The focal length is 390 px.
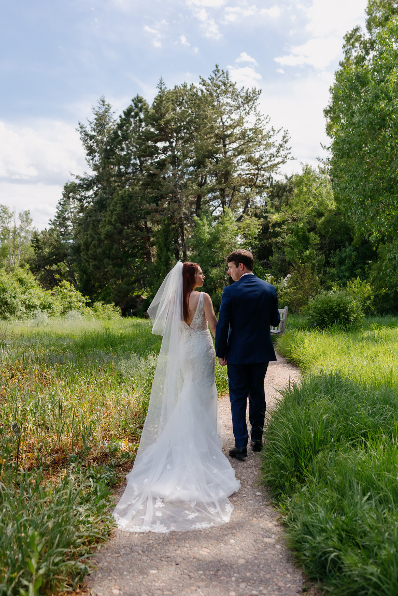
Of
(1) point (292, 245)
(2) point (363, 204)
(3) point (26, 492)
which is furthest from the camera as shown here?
(1) point (292, 245)

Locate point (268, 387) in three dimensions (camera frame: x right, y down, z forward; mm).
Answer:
(1227, 1585, 6902)

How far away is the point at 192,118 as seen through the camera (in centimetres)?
2728

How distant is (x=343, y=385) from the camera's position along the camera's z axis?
494cm

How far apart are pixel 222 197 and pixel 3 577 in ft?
85.2

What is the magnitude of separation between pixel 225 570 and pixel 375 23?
75.7ft

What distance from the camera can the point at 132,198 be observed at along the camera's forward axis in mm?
29828

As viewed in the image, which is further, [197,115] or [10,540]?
[197,115]

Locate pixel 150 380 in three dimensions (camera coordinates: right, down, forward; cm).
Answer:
(-76, 130, 611)

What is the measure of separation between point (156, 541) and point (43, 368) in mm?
4706

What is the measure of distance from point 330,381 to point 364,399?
2.41ft

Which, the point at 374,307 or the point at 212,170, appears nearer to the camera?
the point at 374,307

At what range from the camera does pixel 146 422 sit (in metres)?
4.12

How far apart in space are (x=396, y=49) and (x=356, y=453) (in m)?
14.6

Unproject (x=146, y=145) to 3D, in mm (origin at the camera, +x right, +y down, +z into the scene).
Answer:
(-3940, -11544, 29438)

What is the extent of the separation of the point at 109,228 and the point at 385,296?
2007cm

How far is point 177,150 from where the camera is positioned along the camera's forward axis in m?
28.6

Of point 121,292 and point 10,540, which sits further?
point 121,292

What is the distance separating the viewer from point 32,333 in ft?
37.9

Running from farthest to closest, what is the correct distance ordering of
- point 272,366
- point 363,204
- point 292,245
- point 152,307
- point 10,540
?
point 292,245, point 363,204, point 272,366, point 152,307, point 10,540

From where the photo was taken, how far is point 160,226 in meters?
30.5

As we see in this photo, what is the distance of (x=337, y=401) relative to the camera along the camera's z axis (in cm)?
433

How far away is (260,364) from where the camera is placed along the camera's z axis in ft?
13.7
